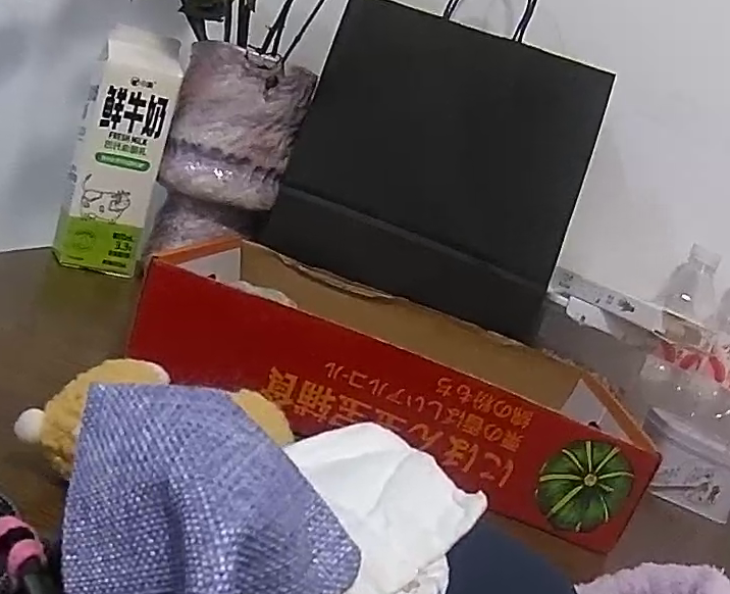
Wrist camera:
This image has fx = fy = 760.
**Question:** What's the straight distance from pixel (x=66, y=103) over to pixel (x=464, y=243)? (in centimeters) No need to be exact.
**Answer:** 50

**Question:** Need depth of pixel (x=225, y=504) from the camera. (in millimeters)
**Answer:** 140

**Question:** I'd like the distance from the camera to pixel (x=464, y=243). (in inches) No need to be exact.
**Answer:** 26

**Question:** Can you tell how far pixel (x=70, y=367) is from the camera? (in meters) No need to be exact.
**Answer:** 0.42

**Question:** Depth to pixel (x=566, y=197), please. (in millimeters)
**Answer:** 645

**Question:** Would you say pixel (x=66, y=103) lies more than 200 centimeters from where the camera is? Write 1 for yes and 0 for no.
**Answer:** 0

